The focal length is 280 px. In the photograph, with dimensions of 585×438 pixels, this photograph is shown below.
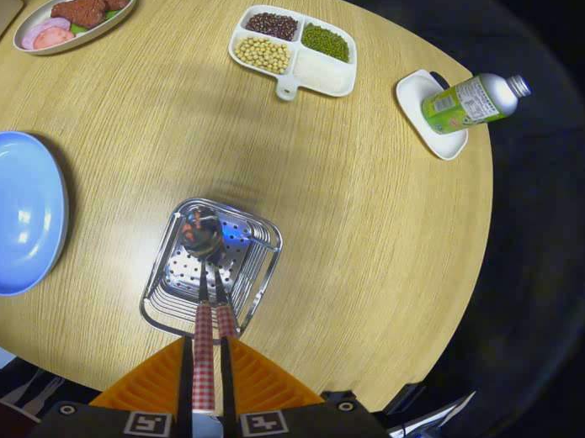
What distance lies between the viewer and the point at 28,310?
0.603ft

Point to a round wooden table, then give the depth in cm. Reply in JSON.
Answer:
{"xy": [133, 125], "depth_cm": 23.3}

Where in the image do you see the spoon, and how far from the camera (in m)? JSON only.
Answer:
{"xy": [200, 233], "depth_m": 0.199}

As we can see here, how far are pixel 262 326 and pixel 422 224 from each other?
9.45 inches

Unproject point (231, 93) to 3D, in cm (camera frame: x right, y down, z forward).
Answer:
(-5.6, -15.5, 26.3)

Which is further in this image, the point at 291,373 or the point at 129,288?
the point at 291,373

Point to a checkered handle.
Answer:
[204, 361]

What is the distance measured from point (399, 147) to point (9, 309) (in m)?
0.530

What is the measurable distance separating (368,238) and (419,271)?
0.102 metres

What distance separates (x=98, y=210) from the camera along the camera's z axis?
221 millimetres

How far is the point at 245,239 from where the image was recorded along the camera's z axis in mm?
239

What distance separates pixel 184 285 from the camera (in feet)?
0.766

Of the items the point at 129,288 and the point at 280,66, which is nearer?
the point at 129,288

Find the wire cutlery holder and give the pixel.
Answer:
(220, 263)

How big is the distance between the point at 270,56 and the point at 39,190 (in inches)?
12.04

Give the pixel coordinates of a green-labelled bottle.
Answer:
[473, 102]

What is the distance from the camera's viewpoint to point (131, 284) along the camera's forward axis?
228mm

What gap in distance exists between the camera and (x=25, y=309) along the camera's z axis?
0.183 m

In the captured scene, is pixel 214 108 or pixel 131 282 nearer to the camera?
pixel 131 282

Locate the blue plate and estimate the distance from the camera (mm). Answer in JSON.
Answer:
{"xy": [7, 212], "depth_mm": 178}

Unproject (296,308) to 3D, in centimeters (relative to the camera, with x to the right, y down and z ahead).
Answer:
(0.9, 10.5, 27.6)

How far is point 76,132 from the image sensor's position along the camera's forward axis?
0.696 feet

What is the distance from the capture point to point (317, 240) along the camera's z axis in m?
0.286
